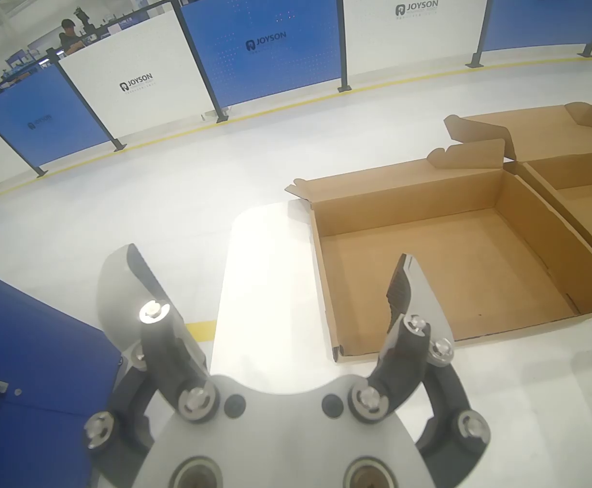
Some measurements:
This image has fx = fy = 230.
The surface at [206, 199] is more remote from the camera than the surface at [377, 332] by 1.6m.
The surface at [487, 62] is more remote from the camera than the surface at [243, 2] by 0.5m.
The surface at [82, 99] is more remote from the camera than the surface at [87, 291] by 1.1m.
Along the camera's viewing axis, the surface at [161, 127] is 3.0m out.
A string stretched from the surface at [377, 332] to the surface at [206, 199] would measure 1.9m.
